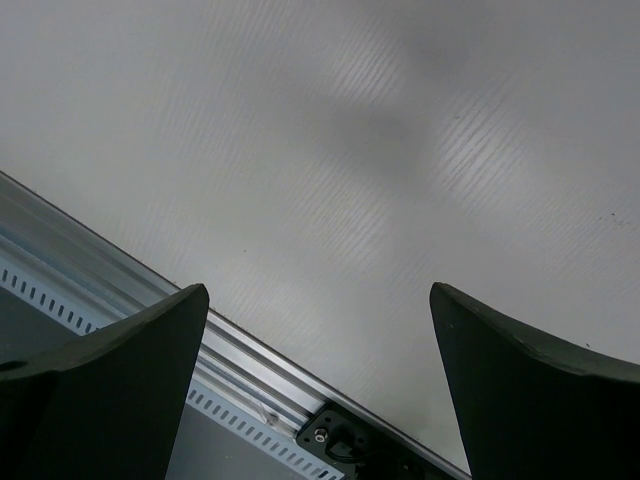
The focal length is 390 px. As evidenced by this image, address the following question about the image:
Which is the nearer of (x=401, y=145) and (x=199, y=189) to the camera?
(x=401, y=145)

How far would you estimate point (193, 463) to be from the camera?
0.468 m

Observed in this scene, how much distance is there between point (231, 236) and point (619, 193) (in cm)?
28.8

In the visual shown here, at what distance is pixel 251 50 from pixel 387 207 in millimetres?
147

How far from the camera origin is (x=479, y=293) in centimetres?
31.0

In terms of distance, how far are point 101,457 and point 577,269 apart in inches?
12.43

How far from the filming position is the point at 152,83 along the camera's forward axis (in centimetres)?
29.1

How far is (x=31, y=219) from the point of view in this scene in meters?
0.365

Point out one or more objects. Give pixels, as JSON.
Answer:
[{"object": "rail", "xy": [151, 301]}]

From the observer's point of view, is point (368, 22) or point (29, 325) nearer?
point (368, 22)

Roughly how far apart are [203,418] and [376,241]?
28.9 cm

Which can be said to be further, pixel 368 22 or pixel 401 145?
pixel 401 145

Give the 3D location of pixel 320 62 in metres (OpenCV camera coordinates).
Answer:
(-0.001, -0.124, 0.264)

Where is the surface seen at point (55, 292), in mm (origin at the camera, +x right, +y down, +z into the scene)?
(-273, 48, 396)

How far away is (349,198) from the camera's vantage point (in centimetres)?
29.9

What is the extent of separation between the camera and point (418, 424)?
380 millimetres

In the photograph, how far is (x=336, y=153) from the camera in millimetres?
286

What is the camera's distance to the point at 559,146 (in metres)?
0.257
